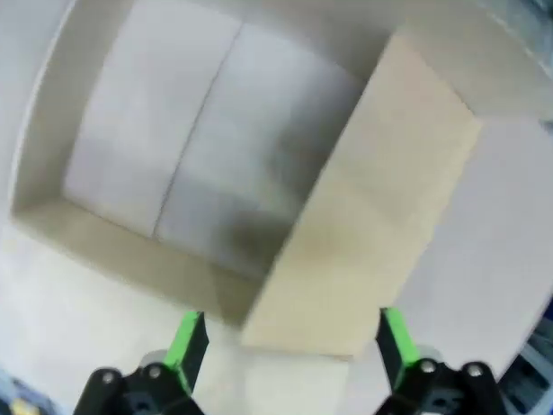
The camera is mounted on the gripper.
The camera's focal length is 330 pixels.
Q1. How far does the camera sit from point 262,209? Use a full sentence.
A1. The camera sees point 262,209 at a depth of 12.9in.

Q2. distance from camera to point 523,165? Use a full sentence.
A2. Point 523,165 lies at roughly 12.5in from the camera.

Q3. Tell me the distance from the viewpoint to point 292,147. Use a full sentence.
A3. Along the camera's viewing axis, point 292,147 is 12.4in out.

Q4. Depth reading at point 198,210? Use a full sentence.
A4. From where the picture was taken, point 198,210 is about 12.7in away.

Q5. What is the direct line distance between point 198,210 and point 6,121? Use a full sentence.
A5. The real-world distance between point 198,210 and point 6,121 is approximately 12.2in.

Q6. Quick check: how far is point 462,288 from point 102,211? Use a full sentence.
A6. Measured point to point, point 462,288 and point 102,211 are 16.9in apart.

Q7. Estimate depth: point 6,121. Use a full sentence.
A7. The depth of point 6,121 is 12.7in.

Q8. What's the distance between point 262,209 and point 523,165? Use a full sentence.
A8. From point 262,209 to point 523,165 it is 12.6in.

